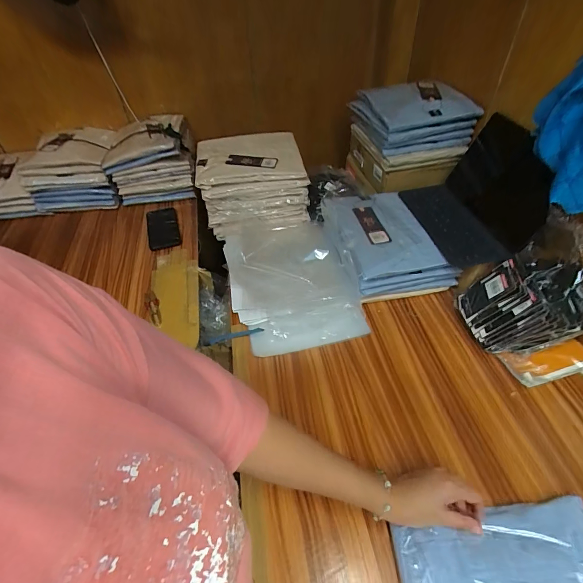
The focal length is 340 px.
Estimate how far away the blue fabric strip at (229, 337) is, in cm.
66.3
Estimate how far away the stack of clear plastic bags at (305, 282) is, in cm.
73.1
